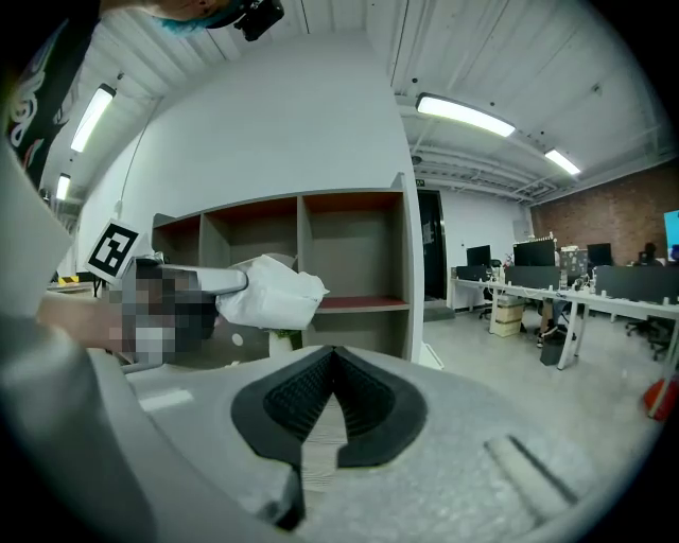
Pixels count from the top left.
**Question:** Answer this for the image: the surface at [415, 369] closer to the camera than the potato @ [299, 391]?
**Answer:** I can't see the potato here.

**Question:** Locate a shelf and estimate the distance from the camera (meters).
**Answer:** [350, 249], 0.48 m

